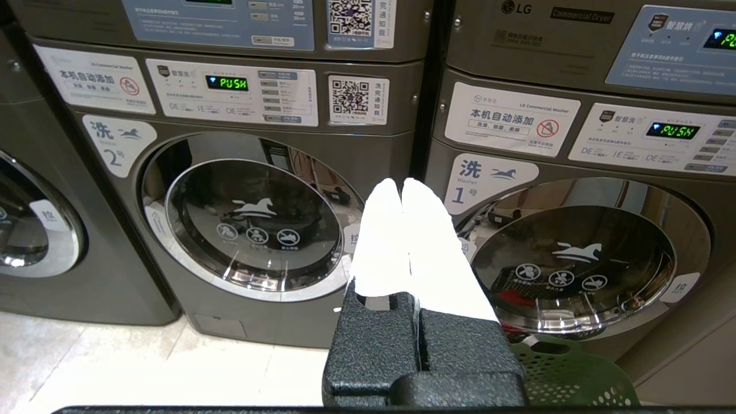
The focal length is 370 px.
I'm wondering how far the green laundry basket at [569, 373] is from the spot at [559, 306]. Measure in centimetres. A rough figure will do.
about 28 centimeters
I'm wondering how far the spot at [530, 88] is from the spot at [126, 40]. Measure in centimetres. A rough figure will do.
about 63 centimeters
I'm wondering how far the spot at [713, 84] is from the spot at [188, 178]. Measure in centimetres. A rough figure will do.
about 91 centimeters
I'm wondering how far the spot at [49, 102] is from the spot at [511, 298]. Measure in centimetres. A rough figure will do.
about 108 centimeters
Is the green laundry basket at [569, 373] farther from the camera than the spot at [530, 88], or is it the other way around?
the green laundry basket at [569, 373]
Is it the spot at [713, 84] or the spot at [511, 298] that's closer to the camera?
the spot at [713, 84]
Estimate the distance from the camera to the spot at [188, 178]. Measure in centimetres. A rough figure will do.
about 80 centimeters
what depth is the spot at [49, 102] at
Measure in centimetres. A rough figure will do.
about 74 centimeters
